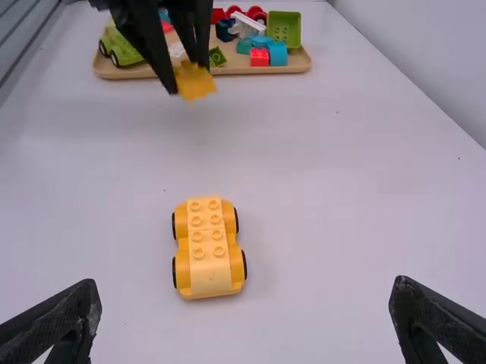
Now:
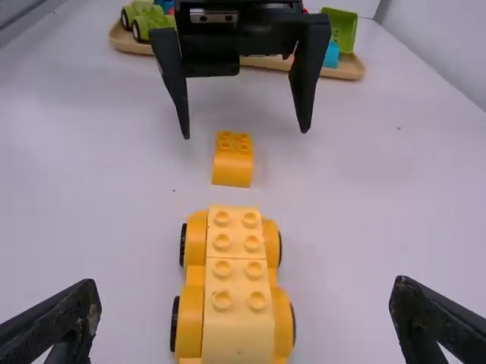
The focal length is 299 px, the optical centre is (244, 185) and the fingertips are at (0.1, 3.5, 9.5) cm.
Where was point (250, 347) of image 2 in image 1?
[216, 276]
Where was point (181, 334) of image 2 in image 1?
[179, 277]
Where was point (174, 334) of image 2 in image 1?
[174, 278]
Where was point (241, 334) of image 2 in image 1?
[211, 270]
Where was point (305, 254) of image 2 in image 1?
[258, 221]
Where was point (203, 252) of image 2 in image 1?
[186, 229]
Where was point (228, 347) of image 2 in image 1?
[204, 278]
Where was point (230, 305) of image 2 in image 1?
[203, 255]
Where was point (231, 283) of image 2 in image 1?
[203, 244]
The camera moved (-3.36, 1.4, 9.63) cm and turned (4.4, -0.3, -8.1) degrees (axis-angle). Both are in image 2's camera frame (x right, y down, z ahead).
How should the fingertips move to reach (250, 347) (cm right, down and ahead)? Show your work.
Match in image 1: (216, 276)
Lens distortion: small
Corrected for the turn = (216, 276) rotated by (-4.4, 0.3, 8.1) degrees = (202, 297)
Parallax in y = 297 - 347 = -50 px
Pixels from centre = 297 - 185 = 112 px
Depth = (focal length · move down - pixels from centre · move ahead) / parallax = (299 · 1.4 - 112 · 9.63) / (-50) = (418.6 - 1078.56) / (-50) = -659.96 / (-50) = 13.2 cm
Right of the camera = (x - centre x) · depth / focal length = (250 - 244) · 13.2 / 299 = 0.3 cm
Down from the camera = (y - centre y) · depth / focal length = (347 - 185) · 13.2 / 299 = 7.2 cm
From the fingertips = (right, down, depth) - fingertips = (0.3, 7.2, 13.2) - (0.1, 3.5, 9.5) = (0.2, 3.7, 3.7) cm
Would the fingertips close on that exact spot? no
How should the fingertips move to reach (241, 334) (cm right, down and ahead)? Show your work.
Match in image 1: (211, 270)
Lens distortion: small
Corrected for the turn = (211, 270) rotated by (-4.4, 0.3, 8.1) degrees = (198, 290)
Parallax in y = 290 - 334 = -44 px
Pixels from centre = 290 - 185 = 105 px
Depth = (focal length · move down - pixels from centre · move ahead) / parallax = (299 · 1.4 - 105 · 9.63) / (-44) = (418.6 - 1011.15) / (-44) = -592.55 / (-44) = 13.5 cm
Right of the camera = (x - centre x) · depth / focal length = (241 - 244) · 13.5 / 299 = -0.1 cm
Down from the camera = (y - centre y) · depth / focal length = (334 - 185) · 13.5 / 299 = 6.7 cm
From the fingertips = (right, down, depth) - fingertips = (-0.1, 6.7, 13.5) - (0.1, 3.5, 9.5) = (-0.2, 3.2, 4.0) cm
Would the fingertips close on that exact spot? no
